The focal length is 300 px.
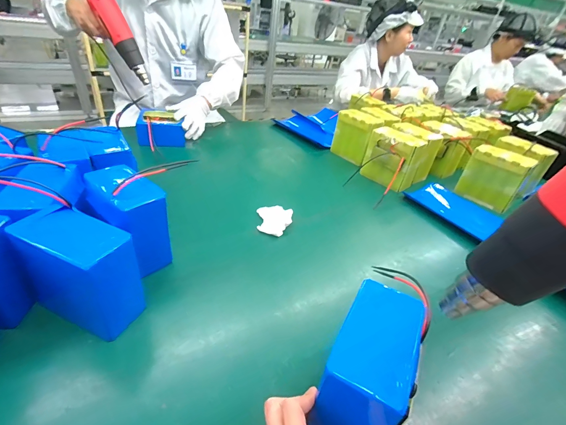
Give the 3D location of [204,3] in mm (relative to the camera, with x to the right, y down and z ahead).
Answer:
(-273, -719, 1048)

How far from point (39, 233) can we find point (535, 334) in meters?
0.77

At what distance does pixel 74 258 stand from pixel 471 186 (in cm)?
98.5

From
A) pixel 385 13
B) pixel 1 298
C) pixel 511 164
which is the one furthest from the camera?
pixel 385 13

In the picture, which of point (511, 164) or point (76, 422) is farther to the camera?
point (511, 164)

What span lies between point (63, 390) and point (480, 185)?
1.03 metres

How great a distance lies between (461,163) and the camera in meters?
0.99

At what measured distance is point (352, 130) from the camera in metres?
0.99

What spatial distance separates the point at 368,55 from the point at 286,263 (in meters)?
1.43

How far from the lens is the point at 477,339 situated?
1.598ft

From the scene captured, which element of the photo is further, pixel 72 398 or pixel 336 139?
pixel 336 139

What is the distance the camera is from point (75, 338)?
0.41m

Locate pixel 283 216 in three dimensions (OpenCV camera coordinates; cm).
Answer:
(0.1, 1.1, 67.4)

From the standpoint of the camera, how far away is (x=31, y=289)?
0.42 meters

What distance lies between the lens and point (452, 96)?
86.43 inches

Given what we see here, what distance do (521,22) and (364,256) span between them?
7.034 ft

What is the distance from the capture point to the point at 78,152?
54.8cm

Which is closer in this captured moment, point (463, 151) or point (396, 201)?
point (396, 201)

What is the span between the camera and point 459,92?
2.13 meters

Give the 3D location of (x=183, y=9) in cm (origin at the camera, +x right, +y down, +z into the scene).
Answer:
(-34.2, -69.3, 103.5)

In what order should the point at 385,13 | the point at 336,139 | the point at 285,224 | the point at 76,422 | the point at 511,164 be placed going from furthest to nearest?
the point at 385,13 → the point at 336,139 → the point at 511,164 → the point at 285,224 → the point at 76,422

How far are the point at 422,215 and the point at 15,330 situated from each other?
0.84 meters

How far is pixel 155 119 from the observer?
0.91 meters
